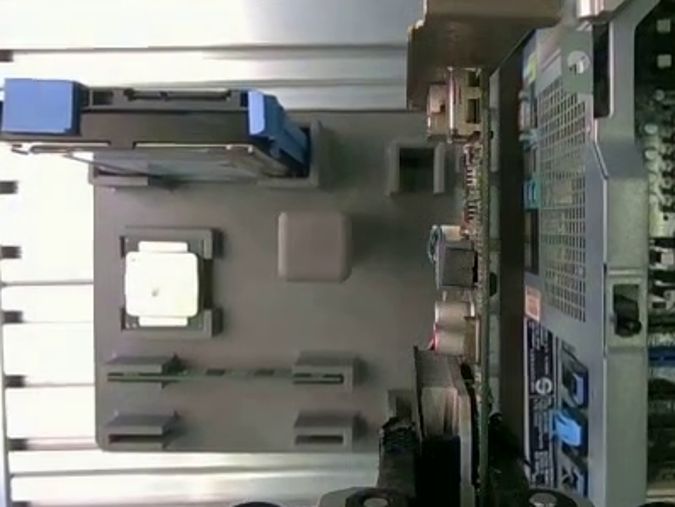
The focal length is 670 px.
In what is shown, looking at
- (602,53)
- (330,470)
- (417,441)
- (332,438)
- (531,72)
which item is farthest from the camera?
(330,470)

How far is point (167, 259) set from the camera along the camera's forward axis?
406mm

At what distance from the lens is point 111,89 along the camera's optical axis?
26.8 centimetres

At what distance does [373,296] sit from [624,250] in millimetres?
196

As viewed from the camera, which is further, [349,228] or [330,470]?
[330,470]

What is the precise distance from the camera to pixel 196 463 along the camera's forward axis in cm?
43.2

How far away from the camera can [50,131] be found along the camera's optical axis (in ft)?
0.87

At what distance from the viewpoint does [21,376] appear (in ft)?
1.45

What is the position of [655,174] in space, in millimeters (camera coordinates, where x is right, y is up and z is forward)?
(189, 47, 378)

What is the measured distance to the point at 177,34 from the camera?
424 millimetres

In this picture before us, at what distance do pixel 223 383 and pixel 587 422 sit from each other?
9.19 inches

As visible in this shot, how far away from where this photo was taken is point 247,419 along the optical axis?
16.60 inches

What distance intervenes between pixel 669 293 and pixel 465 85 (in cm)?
29.2

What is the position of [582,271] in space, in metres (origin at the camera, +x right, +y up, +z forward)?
(0.102, -0.007, 0.269)

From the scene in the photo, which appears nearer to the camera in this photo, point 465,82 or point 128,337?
point 465,82

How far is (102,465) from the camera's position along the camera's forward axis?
43.9 centimetres

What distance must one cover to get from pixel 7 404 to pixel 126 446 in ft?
0.30

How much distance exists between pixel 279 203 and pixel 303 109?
60 mm

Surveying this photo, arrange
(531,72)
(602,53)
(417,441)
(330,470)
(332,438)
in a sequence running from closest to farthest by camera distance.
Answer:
(417,441), (602,53), (531,72), (332,438), (330,470)

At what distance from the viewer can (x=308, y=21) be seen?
415mm

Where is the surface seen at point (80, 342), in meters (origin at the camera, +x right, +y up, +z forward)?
(-0.158, -0.055, 0.436)

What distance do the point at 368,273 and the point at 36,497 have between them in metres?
0.25

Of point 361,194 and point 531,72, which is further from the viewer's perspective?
point 361,194
